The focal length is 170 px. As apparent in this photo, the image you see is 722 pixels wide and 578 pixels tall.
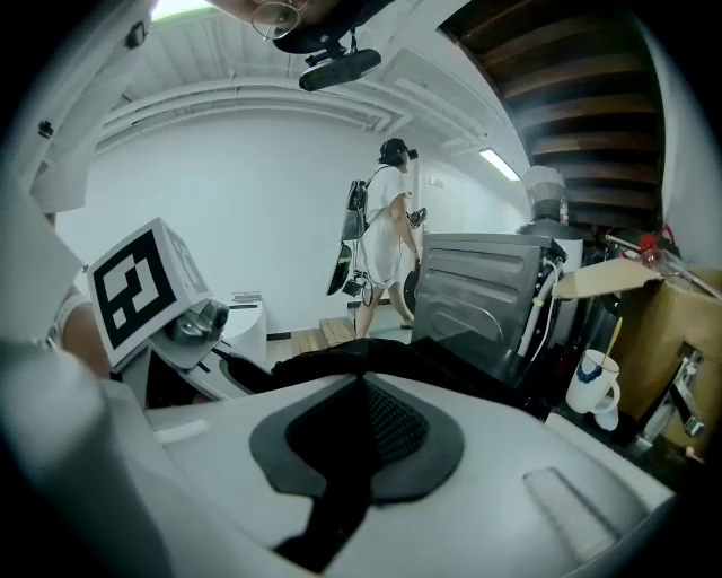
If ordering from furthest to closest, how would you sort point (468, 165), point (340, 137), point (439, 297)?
point (468, 165), point (340, 137), point (439, 297)

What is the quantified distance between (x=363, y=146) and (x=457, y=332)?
7.219 ft

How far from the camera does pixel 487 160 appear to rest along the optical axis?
2.365 m

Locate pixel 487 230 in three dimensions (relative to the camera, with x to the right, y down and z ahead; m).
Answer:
(2.486, -1.120, 2.779)

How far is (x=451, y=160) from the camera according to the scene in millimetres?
2203

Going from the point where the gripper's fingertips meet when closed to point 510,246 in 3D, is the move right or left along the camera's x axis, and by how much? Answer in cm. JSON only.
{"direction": "right", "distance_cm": 46.4}

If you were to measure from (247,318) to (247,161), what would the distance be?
158.4 cm

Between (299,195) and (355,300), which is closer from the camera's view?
(299,195)

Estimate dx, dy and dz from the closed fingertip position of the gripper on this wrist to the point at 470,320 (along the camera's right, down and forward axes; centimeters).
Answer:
(42.0, 6.5, 46.0)

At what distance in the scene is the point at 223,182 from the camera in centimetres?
130.0

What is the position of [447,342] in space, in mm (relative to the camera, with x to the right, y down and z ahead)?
(216, 135, 387)

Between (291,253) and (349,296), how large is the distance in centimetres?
83.8

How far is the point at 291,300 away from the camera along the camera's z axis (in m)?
1.832

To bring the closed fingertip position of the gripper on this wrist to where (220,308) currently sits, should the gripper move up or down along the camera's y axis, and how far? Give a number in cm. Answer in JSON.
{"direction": "up", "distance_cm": 3.5}

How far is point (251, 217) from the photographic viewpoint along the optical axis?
1492 mm

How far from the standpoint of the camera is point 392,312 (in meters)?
2.123

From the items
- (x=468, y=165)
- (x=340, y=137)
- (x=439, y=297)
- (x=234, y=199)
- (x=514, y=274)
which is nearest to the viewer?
(x=514, y=274)

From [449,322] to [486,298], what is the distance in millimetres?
199

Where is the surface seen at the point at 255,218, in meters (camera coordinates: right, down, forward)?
(-1.065, -0.713, 1.511)

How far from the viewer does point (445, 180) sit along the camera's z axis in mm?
2231

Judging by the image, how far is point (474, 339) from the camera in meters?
0.402

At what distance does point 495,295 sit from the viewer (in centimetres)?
47.4

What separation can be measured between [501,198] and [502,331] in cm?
403.8

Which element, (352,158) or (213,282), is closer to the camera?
(213,282)

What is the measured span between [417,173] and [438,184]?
0.392 meters

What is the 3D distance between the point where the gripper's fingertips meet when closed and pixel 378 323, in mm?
1774

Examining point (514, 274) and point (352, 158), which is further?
point (352, 158)
